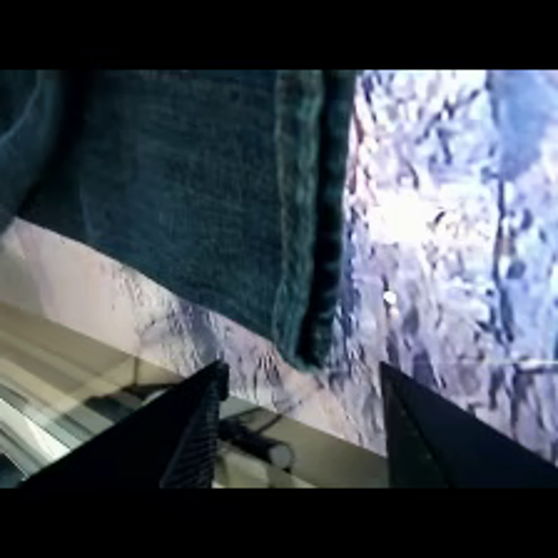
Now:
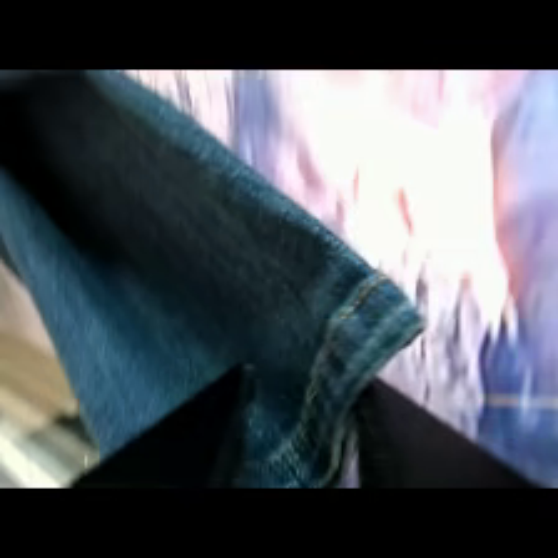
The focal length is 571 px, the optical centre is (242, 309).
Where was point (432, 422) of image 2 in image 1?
on the gripper
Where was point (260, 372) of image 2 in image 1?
moved
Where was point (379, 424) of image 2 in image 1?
on the gripper
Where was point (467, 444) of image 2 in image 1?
on the gripper
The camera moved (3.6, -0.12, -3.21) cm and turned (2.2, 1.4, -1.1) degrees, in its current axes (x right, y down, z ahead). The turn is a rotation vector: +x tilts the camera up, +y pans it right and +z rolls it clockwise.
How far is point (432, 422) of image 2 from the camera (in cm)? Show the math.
Match in image 1: it moves with the camera, so can't triangulate
Estimated depth ≈ 12.1 cm
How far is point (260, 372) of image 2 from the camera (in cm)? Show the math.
Match in image 1: it moved, so can't triangulate
Estimated depth ≈ 16.3 cm
